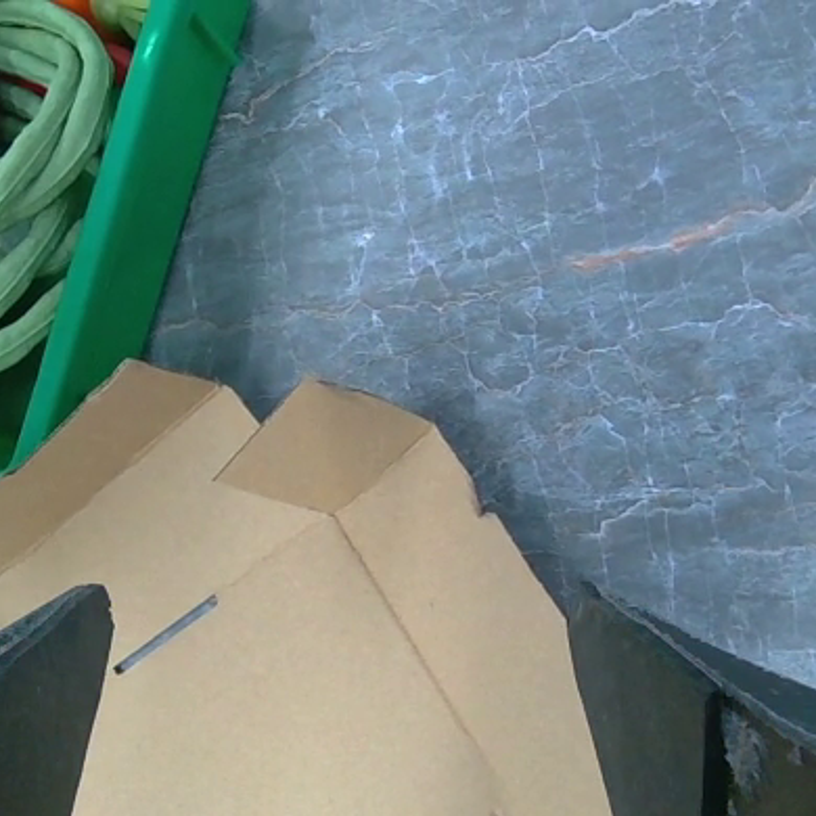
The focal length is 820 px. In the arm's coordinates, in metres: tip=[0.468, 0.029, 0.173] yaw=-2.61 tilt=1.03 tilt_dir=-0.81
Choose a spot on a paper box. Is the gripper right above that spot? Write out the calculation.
Paper box: pixel (344, 800)
Where the gripper would land: (492, 596)
Gap right in the picture ≈ -0.060 m
Gap up in the picture ≈ -0.077 m
Picture right, in the arm's axes = (cos(yaw), sin(yaw)) = (cos(-2.61), sin(-2.61)) = (-0.862, -0.507)
Picture up, in the arm's axes = (-sin(yaw), cos(yaw)) = (0.507, -0.862)
Move = gap right · picture right + gap up · picture up = -0.060 · (-0.862, -0.507) + (-0.077) · (0.507, -0.862) = (0.013, 0.097) m
Target = tip + move = (0.468, 0.029) + (0.013, 0.097) = (0.481, 0.126) m
Distance to move = √(0.013² + 0.097²) = 0.098 m
Lined up (within 0.02 m)? 0.098 ≥ 0.02, so no
